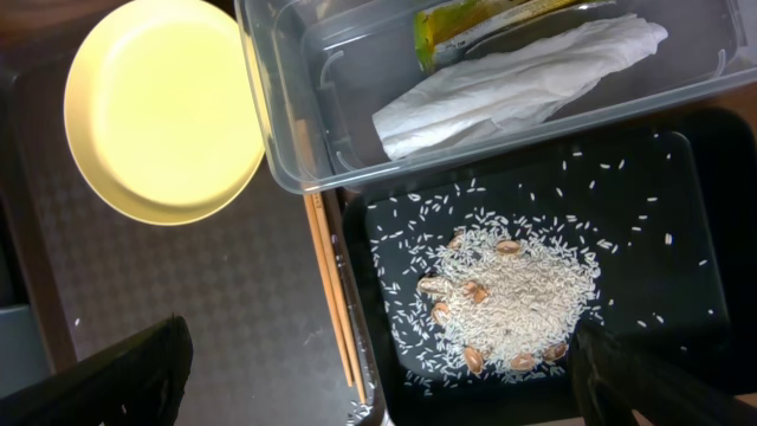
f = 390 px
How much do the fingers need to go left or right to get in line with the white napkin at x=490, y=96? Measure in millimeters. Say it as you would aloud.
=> Right: seventy-nine millimetres.
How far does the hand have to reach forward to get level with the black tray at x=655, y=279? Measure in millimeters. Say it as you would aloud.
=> One hundred sixty-seven millimetres.
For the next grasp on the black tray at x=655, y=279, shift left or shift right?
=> Right.
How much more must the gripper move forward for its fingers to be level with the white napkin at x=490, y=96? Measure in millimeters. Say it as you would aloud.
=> Two hundred five millimetres.
